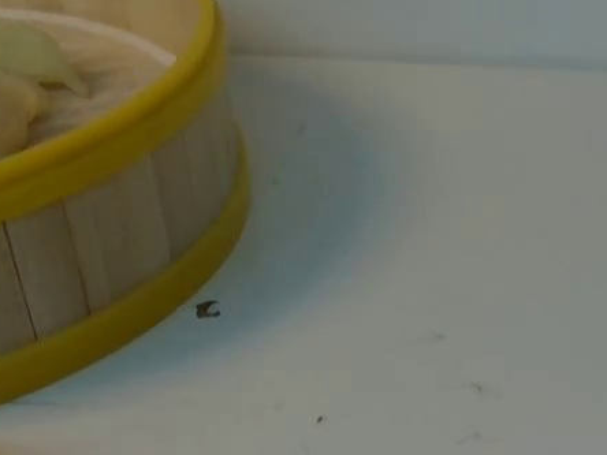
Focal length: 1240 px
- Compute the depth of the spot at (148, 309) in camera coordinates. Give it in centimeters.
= 43.8
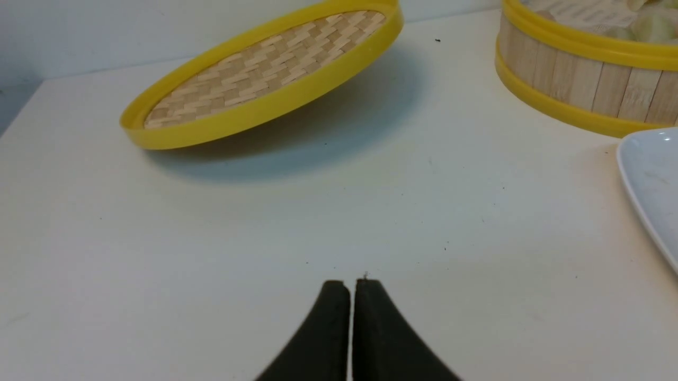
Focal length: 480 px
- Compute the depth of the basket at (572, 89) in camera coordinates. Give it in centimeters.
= 35.7
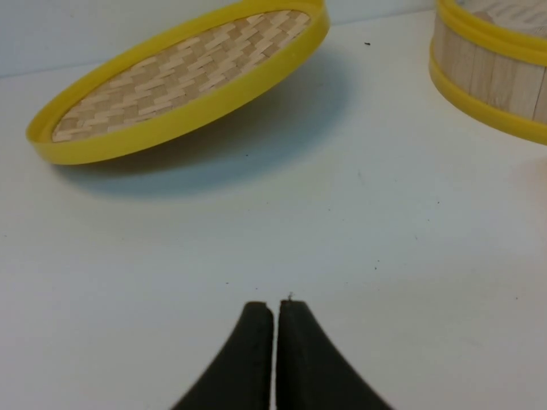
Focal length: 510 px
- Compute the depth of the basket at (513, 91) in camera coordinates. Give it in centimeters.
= 36.0
